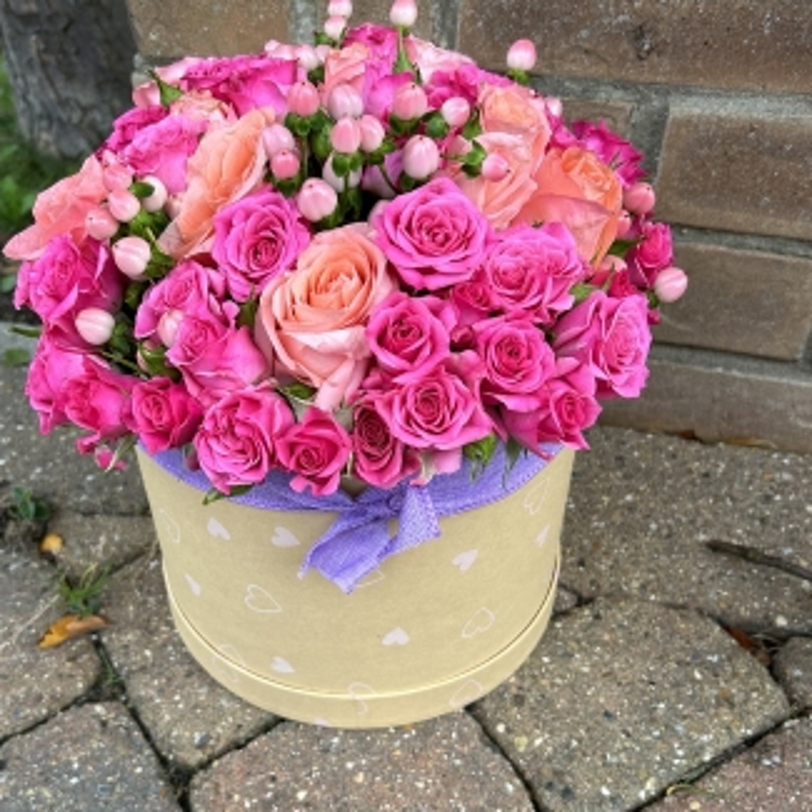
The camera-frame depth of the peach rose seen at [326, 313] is 69.3 cm.
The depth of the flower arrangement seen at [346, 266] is 70.3 cm.
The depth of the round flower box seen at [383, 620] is 81.1 cm.
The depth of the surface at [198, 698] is 88.7 cm.
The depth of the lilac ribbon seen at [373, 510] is 75.3 cm.
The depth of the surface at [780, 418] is 101.7 cm.
